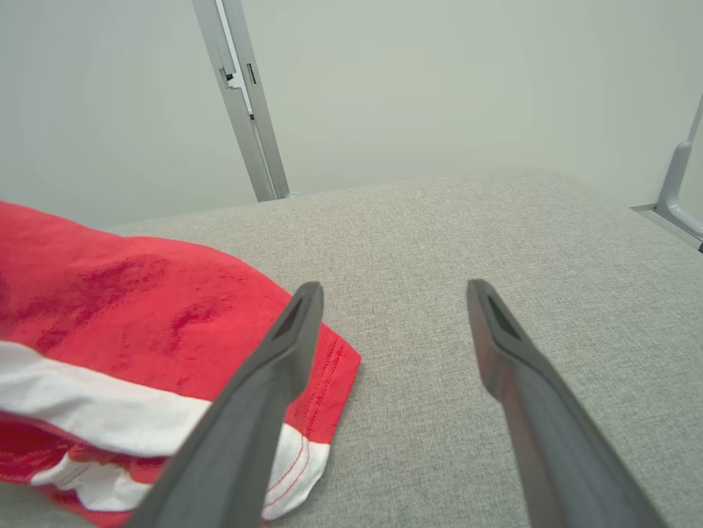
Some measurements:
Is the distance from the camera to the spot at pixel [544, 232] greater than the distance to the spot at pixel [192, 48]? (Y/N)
N.
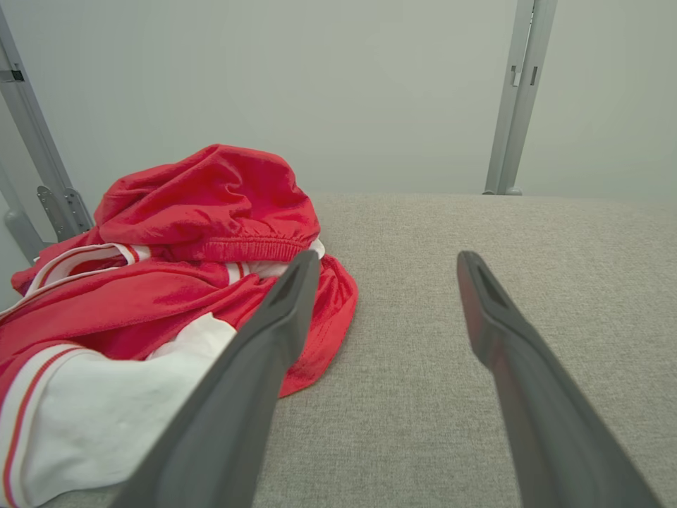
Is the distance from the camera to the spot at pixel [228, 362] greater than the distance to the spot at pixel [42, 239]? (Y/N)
N.
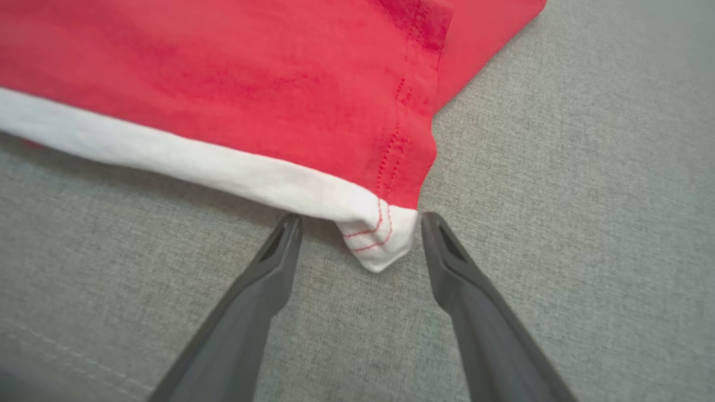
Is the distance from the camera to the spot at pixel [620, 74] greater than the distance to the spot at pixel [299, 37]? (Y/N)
Y.
